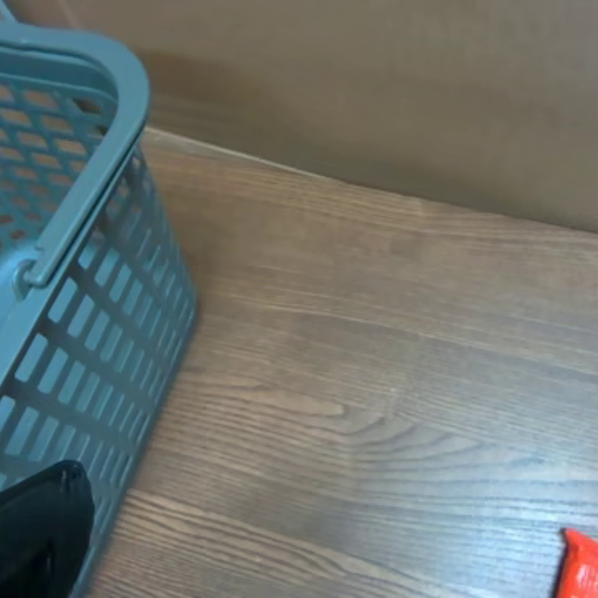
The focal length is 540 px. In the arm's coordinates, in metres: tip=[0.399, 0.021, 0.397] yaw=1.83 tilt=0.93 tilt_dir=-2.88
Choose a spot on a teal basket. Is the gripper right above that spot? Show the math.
Teal basket: at (83, 329)
Where the gripper would land: (368, 560)
Offset right in the picture: about -0.178 m
Offset up in the picture: about 0.123 m
Picture right, in the arm's axes = (cos(yaw), sin(yaw)) = (cos(1.83), sin(1.83)) = (-0.256, 0.967)
Picture up, in the arm's axes = (-sin(yaw), cos(yaw)) = (-0.967, -0.256)
Move = offset right * picture right + offset up * picture up = -0.178 * (-0.256, 0.967) + 0.123 * (-0.967, -0.256) = (-0.073, -0.204) m
New position = tip + move = (0.399, 0.021) + (-0.073, -0.204) = (0.326, -0.183) m
Distance to move = sqrt((-0.073)^2 + (-0.204)^2) = 0.217 m
Lined up (within 0.02 m)? 0.217 >= 0.02, so no
